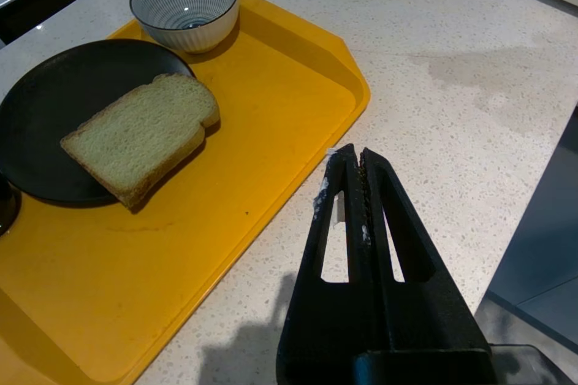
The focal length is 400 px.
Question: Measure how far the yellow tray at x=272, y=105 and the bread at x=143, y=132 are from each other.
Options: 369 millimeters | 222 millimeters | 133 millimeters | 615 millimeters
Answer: 133 millimeters

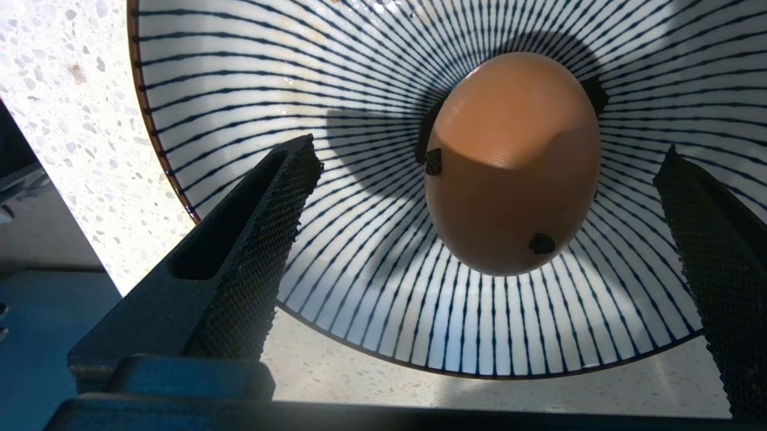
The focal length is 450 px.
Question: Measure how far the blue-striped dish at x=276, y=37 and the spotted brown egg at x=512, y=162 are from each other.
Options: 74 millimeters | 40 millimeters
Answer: 74 millimeters

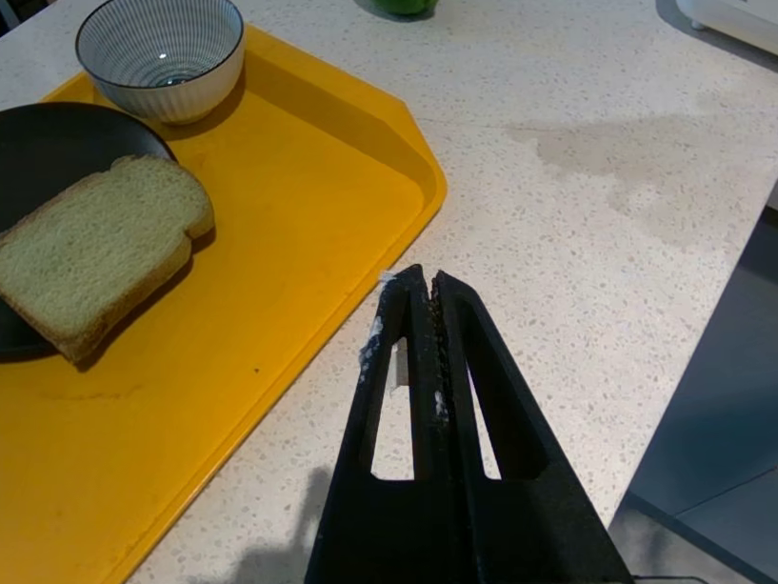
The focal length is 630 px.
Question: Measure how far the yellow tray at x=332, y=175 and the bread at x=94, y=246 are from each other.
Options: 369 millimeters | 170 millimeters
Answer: 170 millimeters

